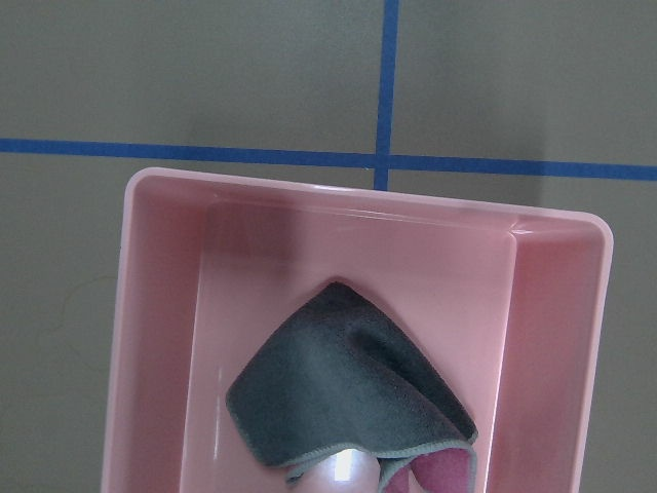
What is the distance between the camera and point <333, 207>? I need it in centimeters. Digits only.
33.0
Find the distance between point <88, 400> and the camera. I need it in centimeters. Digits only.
35.7
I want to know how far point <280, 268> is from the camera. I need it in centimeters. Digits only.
34.2
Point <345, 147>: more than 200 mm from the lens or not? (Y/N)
Y
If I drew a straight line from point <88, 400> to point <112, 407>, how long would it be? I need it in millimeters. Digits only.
129
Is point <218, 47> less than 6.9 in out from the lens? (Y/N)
N
